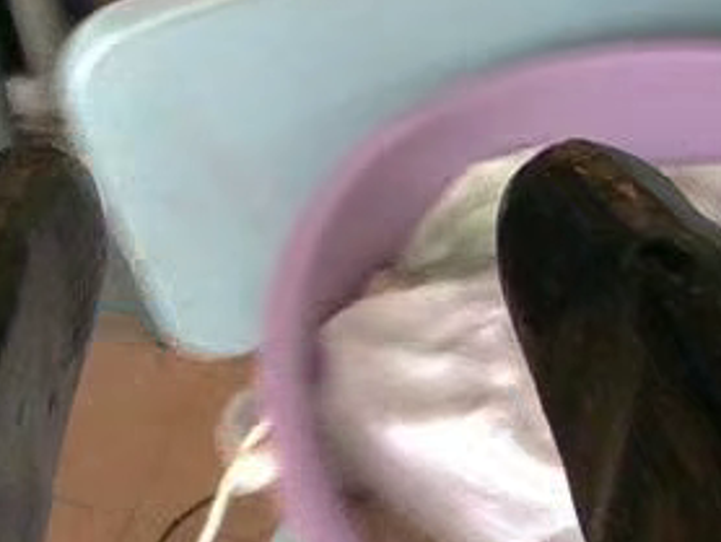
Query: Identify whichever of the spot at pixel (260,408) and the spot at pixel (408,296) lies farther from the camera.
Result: spot at pixel (408,296)
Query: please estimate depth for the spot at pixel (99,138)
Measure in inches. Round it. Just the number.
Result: 16
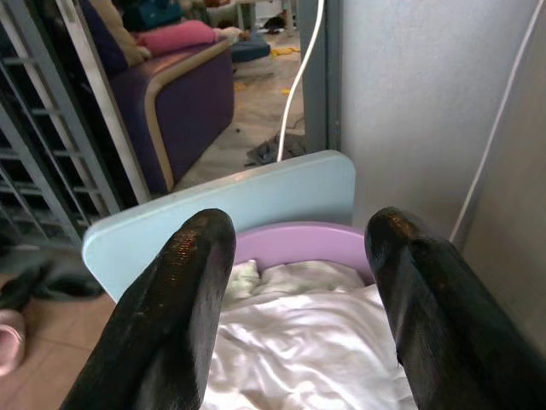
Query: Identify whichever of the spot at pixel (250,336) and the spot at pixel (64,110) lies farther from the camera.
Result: spot at pixel (64,110)
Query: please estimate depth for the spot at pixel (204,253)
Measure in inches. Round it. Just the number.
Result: 3
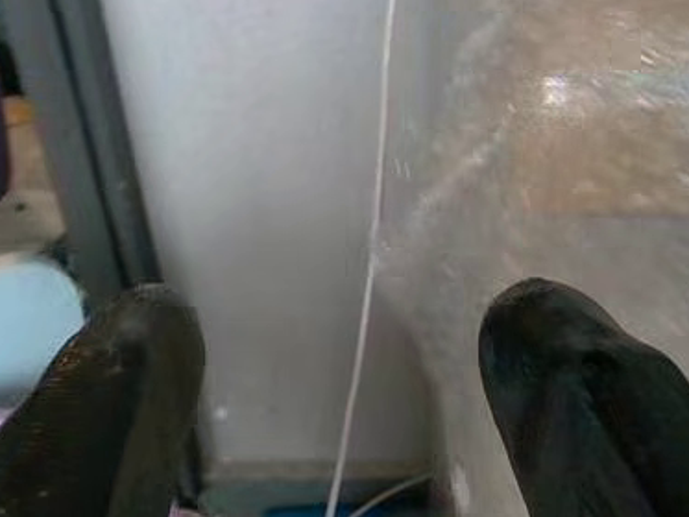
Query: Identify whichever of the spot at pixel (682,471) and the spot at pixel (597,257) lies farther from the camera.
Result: spot at pixel (597,257)
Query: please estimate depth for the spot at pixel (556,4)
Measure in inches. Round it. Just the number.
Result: 9
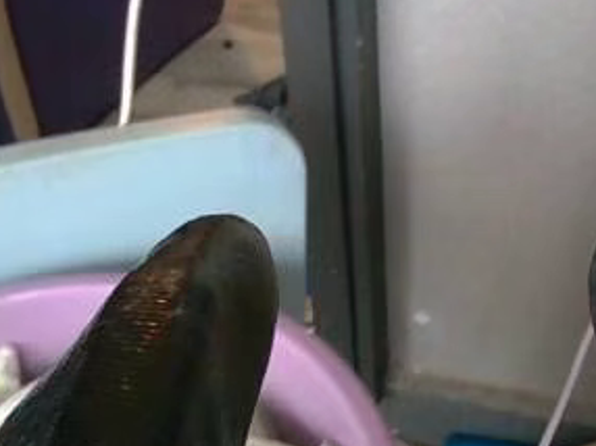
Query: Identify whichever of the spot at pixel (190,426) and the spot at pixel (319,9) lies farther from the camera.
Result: spot at pixel (319,9)
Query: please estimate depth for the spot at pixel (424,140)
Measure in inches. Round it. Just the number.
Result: 34
